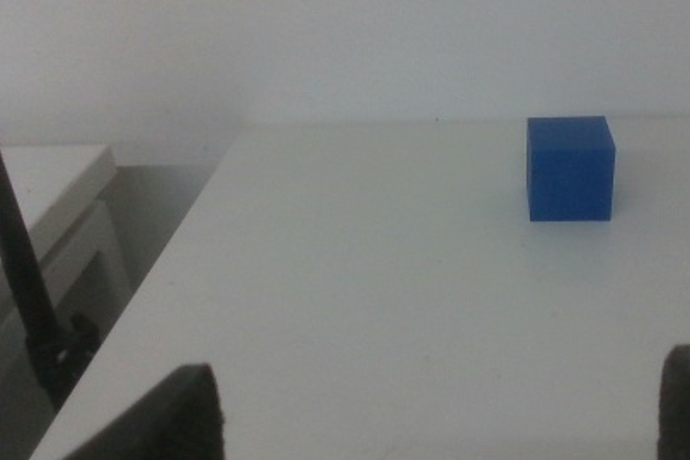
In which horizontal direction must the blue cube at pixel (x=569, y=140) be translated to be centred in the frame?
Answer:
Left.
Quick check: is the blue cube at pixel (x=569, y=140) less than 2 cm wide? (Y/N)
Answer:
N.
